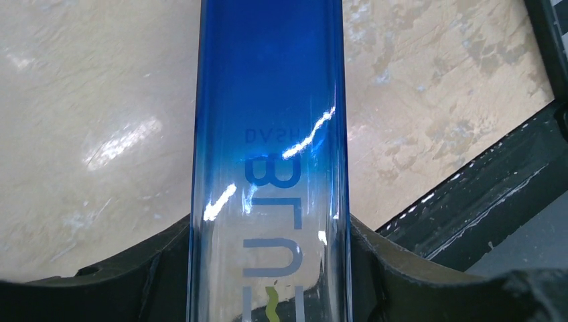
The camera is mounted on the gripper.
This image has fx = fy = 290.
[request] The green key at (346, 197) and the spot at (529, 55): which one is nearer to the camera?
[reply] Can't see any green key.
